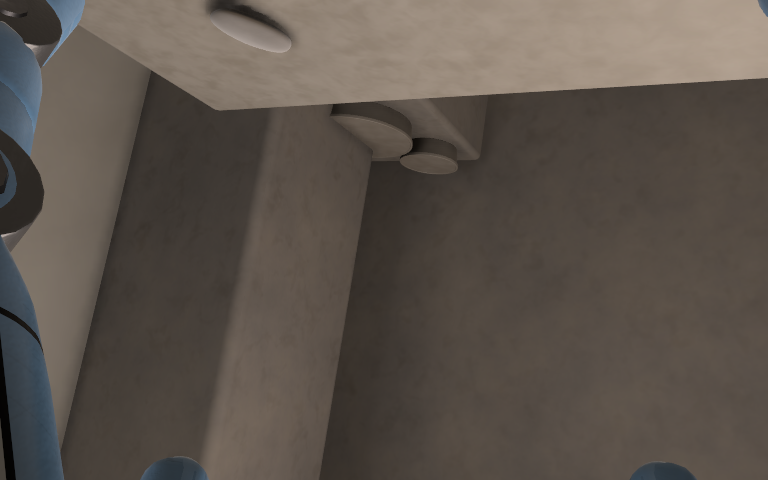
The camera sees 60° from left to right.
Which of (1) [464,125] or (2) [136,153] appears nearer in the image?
(2) [136,153]

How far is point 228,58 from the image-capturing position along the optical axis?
1.046m

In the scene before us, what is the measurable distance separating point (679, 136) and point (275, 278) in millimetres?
1246

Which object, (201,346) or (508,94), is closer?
(201,346)

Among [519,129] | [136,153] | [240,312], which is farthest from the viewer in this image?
[519,129]

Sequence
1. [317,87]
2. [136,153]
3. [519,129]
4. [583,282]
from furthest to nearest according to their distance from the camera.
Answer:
[519,129], [583,282], [136,153], [317,87]

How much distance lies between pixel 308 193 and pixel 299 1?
0.937 meters

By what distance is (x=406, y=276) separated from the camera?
2265 mm

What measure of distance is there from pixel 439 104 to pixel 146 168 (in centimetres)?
81.3

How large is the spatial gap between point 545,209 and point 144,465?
1.344 meters

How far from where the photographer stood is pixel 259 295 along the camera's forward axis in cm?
160.1

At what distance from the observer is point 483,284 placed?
213.5 cm

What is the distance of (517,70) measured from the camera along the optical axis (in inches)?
36.95

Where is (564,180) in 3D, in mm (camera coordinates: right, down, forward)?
(564, -186, 2100)

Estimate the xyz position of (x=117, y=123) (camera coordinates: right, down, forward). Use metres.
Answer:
(-0.708, -0.310, 1.786)

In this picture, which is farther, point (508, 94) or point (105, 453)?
point (508, 94)

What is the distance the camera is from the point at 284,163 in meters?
1.665

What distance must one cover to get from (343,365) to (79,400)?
0.867 m

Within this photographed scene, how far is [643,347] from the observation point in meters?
1.879

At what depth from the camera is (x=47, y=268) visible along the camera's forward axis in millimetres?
1624

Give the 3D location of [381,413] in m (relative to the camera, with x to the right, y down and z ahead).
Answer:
(-0.008, 0.564, 2.184)

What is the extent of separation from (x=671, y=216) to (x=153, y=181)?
1444mm

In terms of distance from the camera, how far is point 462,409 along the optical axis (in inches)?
81.38
